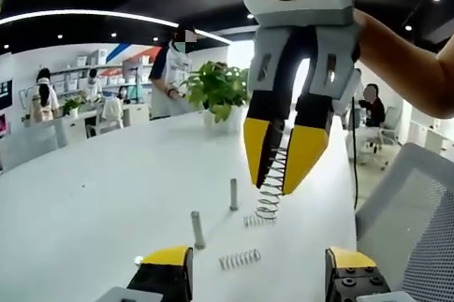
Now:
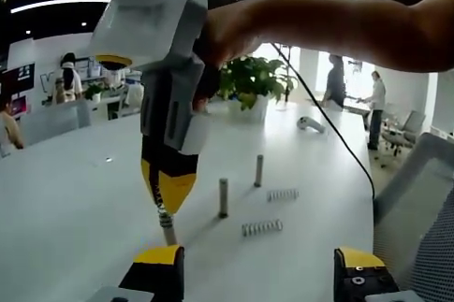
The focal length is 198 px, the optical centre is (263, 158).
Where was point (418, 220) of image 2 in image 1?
[402, 235]
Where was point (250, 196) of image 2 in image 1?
[226, 223]
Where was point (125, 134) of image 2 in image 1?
[101, 155]
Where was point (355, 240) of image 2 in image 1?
hidden
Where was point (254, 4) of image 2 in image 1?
moved
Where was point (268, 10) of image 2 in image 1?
moved
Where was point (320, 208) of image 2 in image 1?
[300, 229]
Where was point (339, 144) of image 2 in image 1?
hidden
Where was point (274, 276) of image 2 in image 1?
out of view
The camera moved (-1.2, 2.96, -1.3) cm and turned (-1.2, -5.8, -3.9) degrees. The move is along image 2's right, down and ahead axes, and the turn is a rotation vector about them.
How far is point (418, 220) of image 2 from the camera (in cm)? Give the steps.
Same point in image 1: (402, 235)
Lens distortion: too large to triangulate
Depth by eye: about 20.5 cm
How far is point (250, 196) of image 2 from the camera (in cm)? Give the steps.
Same point in image 1: (226, 223)
Lens distortion: small
With the camera's turn undone = (226, 223) rotated by (1.2, 5.8, 3.9) degrees = (243, 216)
Shift in y = 216 - 196 = 20 px
Pixels from centre = 216 - 158 = 58 px
Depth = (focal length * move down - pixels from centre * move ahead) / shift = (198 * 2.96 - 58 * (-1.3)) / 20 = (586.08 - (-75.4)) / 20 = 661.48 / 20 = 33.1 cm
